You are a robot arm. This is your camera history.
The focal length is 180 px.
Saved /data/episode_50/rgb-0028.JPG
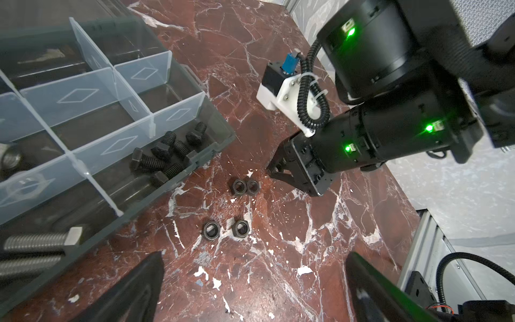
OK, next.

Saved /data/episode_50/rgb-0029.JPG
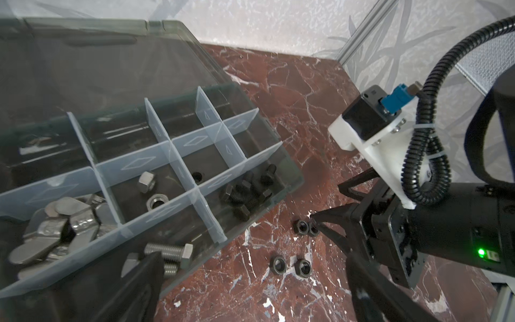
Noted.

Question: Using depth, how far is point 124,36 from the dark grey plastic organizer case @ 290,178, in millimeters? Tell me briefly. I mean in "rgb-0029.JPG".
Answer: Estimated: 373 mm.

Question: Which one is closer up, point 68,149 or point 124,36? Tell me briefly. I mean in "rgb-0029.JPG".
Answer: Point 68,149 is nearer the lens.

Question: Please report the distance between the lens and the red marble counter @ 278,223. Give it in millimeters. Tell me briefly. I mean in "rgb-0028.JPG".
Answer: Estimated at 280 mm.

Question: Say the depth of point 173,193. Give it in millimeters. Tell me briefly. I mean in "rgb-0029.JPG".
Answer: It's about 241 mm away.

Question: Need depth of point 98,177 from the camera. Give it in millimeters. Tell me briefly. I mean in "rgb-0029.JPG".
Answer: Estimated at 167 mm.

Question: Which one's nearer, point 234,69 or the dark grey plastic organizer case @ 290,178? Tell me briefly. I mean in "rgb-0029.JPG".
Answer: The dark grey plastic organizer case @ 290,178, by the look of it.

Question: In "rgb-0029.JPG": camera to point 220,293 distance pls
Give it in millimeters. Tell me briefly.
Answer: Roughly 214 mm.

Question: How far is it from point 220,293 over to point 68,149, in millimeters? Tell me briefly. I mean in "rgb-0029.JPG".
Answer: Approximately 241 mm.

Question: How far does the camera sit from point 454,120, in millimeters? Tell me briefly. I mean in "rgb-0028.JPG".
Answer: That's 124 mm.

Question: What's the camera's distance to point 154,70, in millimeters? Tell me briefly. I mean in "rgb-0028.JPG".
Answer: Close to 235 mm.

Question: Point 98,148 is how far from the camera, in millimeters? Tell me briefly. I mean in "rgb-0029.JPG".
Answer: 229 mm, roughly.

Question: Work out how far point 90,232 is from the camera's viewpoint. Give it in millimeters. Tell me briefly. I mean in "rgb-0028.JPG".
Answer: Maybe 169 mm.

